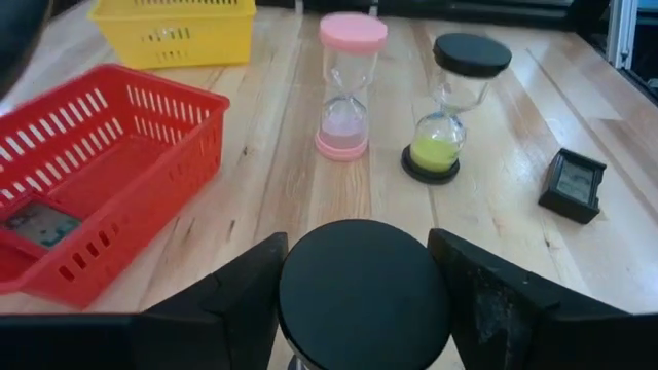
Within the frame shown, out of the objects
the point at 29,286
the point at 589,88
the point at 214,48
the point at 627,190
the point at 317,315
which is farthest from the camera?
the point at 589,88

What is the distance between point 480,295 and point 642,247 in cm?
23.8

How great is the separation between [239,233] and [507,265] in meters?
0.173

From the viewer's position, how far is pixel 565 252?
0.729 ft

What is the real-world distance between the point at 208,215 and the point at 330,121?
113mm

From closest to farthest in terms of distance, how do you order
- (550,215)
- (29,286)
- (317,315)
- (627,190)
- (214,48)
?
(317,315), (29,286), (550,215), (627,190), (214,48)

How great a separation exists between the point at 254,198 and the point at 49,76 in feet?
0.900

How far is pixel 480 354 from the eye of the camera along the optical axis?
3.01 inches

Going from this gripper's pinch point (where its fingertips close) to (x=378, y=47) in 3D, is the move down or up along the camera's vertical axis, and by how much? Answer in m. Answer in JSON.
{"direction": "up", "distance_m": 0.108}

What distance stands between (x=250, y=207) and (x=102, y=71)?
0.484ft

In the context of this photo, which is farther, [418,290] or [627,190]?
[627,190]

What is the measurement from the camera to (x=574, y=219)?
0.790 feet

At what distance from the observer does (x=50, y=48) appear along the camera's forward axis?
1.210 feet

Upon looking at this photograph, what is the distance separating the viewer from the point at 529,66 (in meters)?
0.409

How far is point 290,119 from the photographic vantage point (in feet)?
1.001

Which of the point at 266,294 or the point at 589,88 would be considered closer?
the point at 266,294

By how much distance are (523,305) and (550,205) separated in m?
0.224

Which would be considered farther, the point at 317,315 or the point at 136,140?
the point at 136,140

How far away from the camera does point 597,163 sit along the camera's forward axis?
262 millimetres

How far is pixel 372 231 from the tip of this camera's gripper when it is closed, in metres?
0.013

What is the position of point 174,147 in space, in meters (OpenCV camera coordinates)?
(-0.089, -0.023, 0.189)

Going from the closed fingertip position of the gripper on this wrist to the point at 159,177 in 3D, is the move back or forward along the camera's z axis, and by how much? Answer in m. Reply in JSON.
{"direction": "forward", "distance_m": 0.076}

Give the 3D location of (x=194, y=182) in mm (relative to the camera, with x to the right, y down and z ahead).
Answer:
(-93, -4, 227)

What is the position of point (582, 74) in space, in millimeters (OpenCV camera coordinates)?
(306, -139, 401)

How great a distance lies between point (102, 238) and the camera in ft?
0.545

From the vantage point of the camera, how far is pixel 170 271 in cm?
19.7

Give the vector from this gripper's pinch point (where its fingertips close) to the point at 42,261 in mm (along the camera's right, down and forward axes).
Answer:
(-136, 13, 35)
